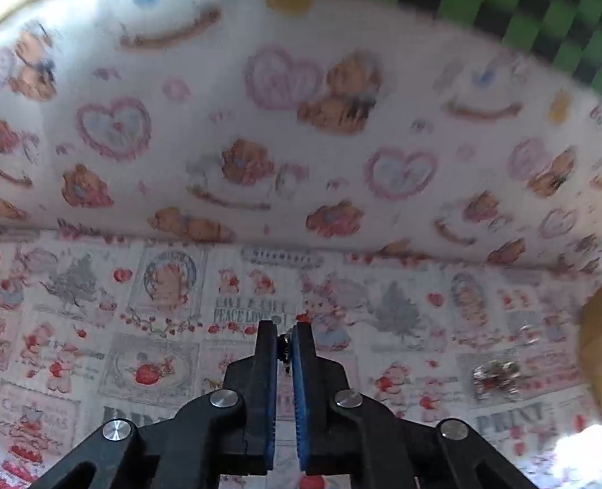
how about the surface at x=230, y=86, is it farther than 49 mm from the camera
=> Yes.
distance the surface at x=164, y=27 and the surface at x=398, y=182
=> Approx. 12.3 cm.
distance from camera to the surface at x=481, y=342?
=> Approx. 17.6 cm.
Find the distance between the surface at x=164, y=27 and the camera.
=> Approx. 9.7 cm.
